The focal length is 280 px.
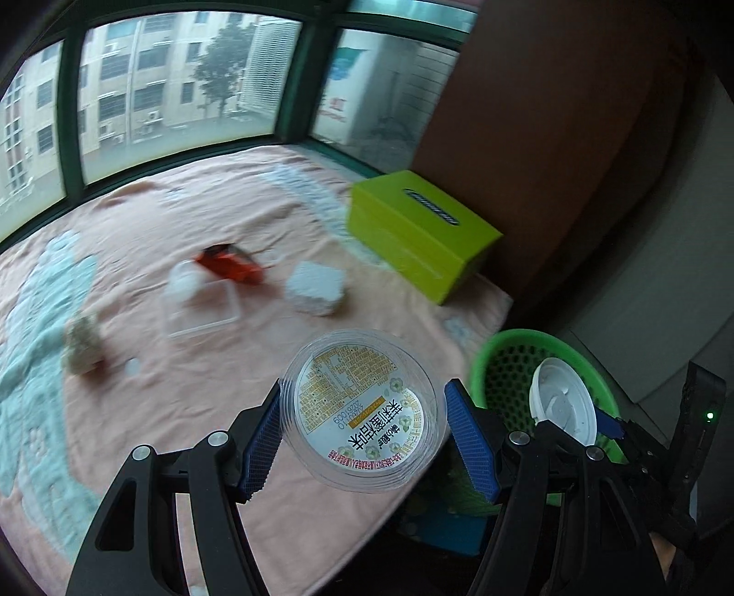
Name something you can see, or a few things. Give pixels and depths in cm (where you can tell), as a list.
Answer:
- basket (514, 362): 39.7 cm
- clear plastic cup (365, 411)
- white foam block (317, 287): 31.7 cm
- brownish wad (83, 342)
- pink cloth (184, 413): 20.6 cm
- lime-green tissue box (420, 234): 35.4 cm

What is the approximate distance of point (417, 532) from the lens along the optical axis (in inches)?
13.57

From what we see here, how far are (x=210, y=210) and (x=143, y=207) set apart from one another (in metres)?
0.144

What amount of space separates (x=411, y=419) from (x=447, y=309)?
0.305m

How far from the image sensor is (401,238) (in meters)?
0.382

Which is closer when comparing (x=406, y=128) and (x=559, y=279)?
(x=559, y=279)

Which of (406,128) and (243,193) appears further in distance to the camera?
(406,128)

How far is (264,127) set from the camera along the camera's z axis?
25.69 inches

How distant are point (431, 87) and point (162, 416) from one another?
4.313ft

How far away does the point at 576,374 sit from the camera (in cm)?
20.9

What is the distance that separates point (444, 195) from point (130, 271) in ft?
1.609

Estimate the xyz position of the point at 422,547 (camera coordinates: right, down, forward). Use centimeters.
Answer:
(9.1, 38.1, 33.2)

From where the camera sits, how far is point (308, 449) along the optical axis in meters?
0.094

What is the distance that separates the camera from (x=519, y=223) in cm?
39.8

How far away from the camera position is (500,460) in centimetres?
6.6

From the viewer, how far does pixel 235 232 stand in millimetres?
376

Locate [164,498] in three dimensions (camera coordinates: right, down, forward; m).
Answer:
(-0.059, 0.054, 0.052)
